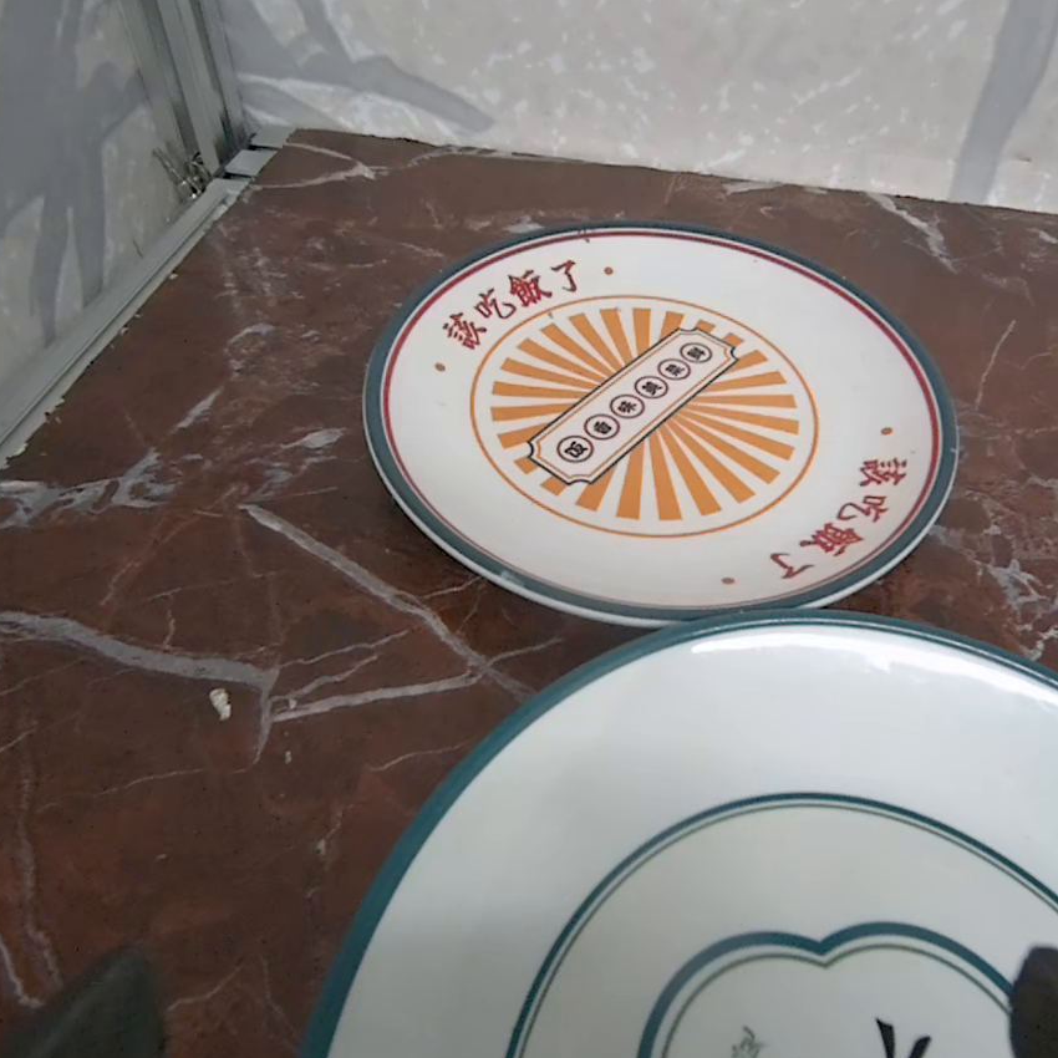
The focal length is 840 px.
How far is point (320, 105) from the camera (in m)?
0.44
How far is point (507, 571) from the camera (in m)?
0.21
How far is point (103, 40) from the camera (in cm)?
37.8
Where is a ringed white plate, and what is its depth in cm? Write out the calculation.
Position in the image: (662, 423)
Edges: (373, 456), (941, 385)
Size in pixels = √((941 - 373)² + (456 - 385)²) = 572 px
Actual size ≈ 17.7 cm
Depth = focal length · actual size / size in pixels = 840 · 17.7 / 572 = 26.0 cm
